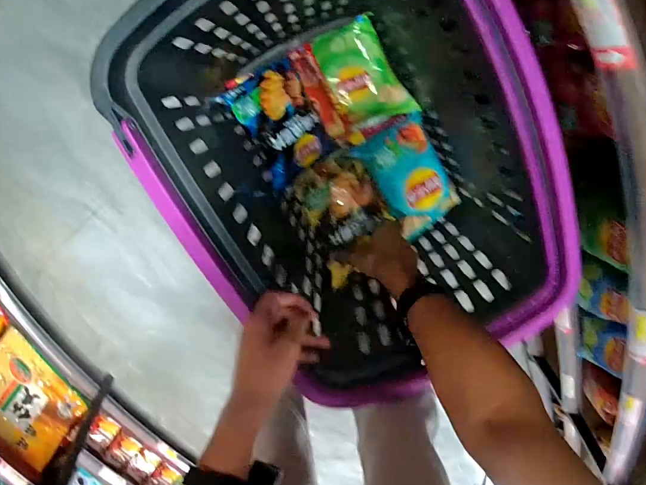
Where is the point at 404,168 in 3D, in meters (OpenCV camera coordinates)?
(0.145, -0.136, 0.645)

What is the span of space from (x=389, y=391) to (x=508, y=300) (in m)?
0.222

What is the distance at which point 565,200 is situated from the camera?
367mm

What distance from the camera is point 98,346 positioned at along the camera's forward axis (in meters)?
1.001

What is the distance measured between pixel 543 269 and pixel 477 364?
254mm

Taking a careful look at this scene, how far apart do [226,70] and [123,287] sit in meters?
0.631

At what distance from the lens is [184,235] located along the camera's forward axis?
0.379 meters

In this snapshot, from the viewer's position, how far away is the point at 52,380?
2.815ft

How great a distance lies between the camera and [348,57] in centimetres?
62.5

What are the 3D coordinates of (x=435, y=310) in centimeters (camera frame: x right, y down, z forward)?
(11.6, 6.8, 36.2)

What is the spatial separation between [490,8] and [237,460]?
1.730ft

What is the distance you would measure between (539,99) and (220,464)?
0.499 metres

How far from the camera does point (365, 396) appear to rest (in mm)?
494

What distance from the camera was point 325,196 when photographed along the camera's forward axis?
2.184 feet

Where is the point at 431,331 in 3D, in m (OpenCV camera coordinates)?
(0.107, 0.087, 0.345)

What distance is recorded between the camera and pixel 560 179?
0.356 metres

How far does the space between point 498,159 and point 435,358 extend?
0.300 meters

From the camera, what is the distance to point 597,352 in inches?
20.85
